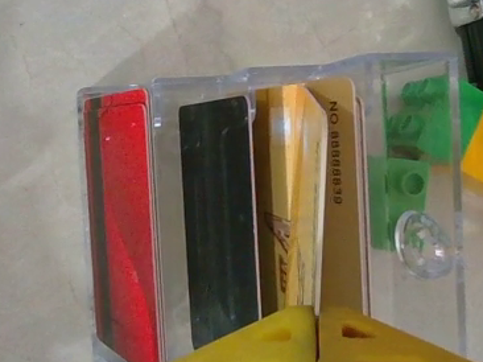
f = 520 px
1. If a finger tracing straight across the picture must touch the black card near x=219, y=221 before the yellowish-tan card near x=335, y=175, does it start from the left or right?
left
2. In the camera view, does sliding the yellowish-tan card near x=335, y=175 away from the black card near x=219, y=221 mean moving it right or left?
right
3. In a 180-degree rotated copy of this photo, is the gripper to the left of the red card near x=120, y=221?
yes
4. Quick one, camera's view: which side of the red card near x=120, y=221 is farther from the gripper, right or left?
left
